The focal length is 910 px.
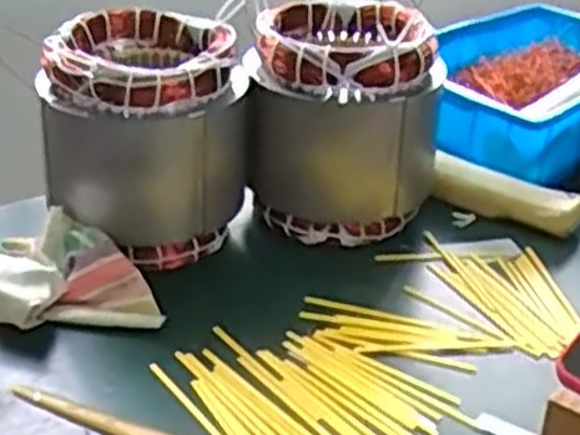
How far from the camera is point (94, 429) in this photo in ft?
1.76

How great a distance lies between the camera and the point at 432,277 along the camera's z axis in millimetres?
694

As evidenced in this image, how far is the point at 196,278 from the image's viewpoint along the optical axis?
0.69 m

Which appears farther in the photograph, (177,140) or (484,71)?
(484,71)

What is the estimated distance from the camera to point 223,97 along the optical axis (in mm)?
652

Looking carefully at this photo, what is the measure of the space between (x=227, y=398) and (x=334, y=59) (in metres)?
0.25

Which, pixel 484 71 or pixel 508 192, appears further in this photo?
pixel 484 71

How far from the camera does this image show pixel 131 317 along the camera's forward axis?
61.6 centimetres

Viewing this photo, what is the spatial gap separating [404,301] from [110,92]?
25.7 cm

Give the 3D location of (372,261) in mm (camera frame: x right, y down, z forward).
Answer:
(64, 34, 711)

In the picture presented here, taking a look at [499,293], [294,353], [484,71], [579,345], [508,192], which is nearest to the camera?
[579,345]

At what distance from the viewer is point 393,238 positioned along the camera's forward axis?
2.383ft

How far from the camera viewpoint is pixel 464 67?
91.5cm

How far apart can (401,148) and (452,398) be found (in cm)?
19.6

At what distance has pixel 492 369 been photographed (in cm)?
61.1

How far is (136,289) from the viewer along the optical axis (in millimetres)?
637

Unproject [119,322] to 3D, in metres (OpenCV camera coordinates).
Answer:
(-0.116, 0.071, 0.614)

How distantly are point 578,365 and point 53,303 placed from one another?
33.6 centimetres

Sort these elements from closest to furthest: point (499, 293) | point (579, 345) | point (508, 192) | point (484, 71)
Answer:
point (579, 345) → point (499, 293) → point (508, 192) → point (484, 71)

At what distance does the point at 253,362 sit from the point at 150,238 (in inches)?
5.13

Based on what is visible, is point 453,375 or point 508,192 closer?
point 453,375

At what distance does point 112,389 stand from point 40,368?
0.176 feet

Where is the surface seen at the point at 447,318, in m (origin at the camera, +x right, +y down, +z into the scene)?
(0.110, 0.071, 0.649)
